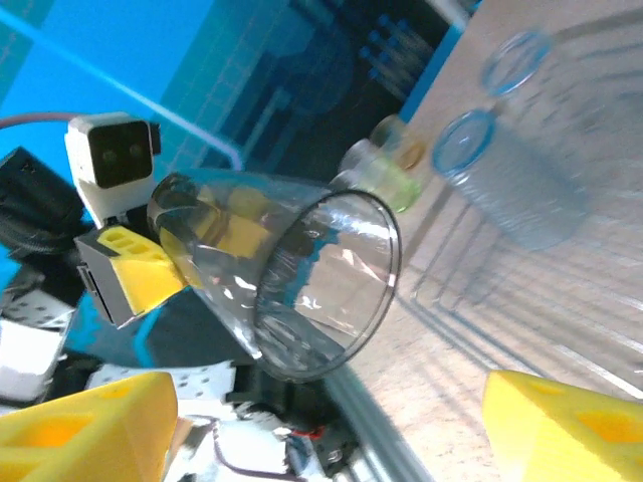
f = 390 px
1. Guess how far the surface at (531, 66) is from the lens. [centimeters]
About 32 centimeters.
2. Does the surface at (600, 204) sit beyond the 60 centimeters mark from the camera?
No.
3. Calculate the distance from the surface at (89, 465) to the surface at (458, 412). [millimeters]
About 417 millimeters.
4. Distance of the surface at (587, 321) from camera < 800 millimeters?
Yes.
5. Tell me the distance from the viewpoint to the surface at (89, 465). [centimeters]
About 6 centimeters.
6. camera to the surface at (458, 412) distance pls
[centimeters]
About 41 centimeters.
